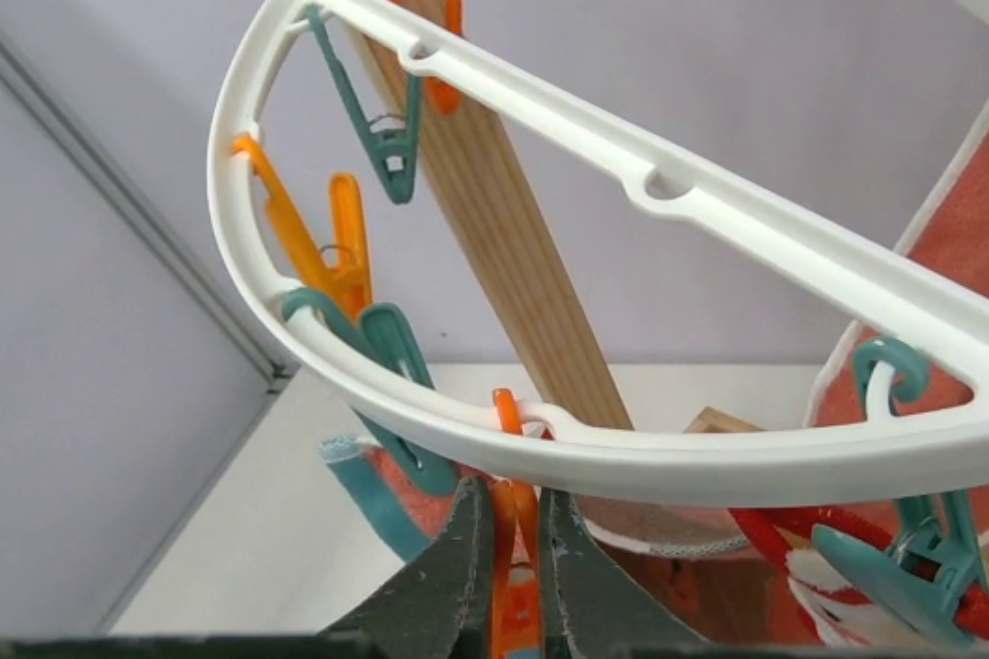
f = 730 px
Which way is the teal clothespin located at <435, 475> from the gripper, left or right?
It's left for the teal clothespin located at <435, 475>.
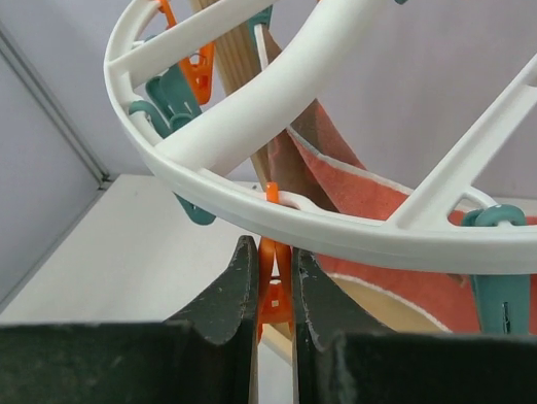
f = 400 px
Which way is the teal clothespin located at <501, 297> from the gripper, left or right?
It's right for the teal clothespin located at <501, 297>.
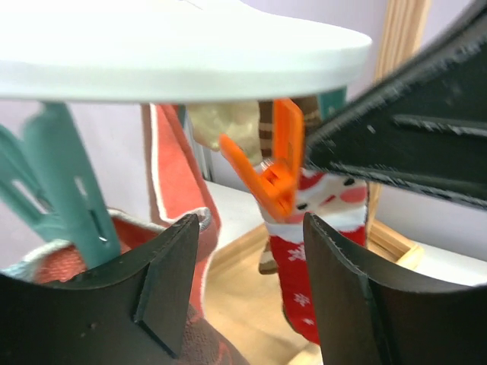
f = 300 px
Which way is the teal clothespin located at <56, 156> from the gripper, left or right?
It's left for the teal clothespin located at <56, 156>.
